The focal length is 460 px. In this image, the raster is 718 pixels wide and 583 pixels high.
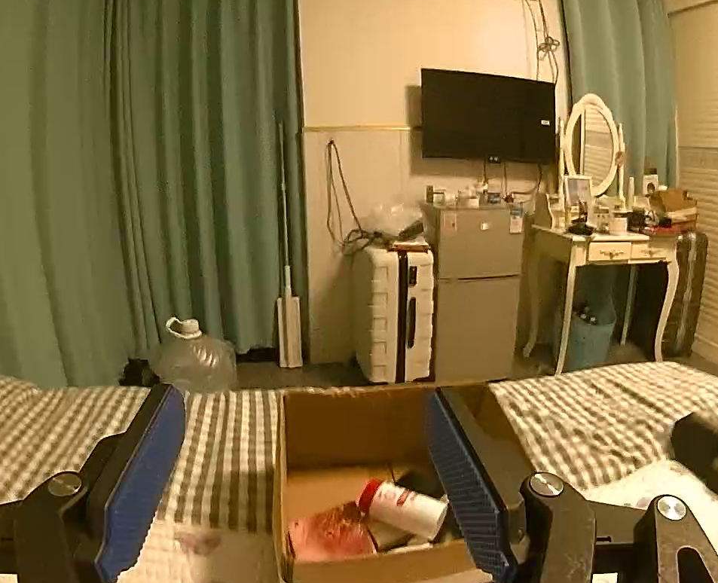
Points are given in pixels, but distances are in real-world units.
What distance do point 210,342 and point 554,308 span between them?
5.510 ft

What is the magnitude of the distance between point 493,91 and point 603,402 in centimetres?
184.9

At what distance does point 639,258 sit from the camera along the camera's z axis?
193.1 cm

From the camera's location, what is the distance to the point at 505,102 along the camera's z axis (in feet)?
6.783

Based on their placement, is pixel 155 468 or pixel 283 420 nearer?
pixel 155 468

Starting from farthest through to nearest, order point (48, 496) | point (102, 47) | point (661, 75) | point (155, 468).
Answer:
point (661, 75), point (102, 47), point (155, 468), point (48, 496)

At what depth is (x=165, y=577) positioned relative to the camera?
0.325m

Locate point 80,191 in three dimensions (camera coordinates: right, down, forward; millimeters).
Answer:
(-1093, -394, 1569)

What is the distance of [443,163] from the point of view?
2.169m

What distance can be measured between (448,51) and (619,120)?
1021 millimetres

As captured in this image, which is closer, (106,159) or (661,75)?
(106,159)

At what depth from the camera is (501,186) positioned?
2222 mm

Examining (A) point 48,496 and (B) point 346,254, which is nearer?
(A) point 48,496

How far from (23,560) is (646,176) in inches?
112.62

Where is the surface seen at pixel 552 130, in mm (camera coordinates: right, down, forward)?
(1012, -802, 2136)

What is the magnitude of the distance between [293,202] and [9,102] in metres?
1.370

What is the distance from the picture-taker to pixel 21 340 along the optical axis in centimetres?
113.0

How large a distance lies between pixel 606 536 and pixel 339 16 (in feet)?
7.635

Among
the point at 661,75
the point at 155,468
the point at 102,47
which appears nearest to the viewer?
the point at 155,468

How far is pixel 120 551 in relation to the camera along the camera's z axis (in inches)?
2.70

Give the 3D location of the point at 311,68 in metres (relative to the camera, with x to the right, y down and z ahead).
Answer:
(-0.204, -1.051, 2.013)

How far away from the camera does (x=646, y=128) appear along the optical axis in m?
2.201

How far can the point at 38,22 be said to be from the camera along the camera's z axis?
1.113 m
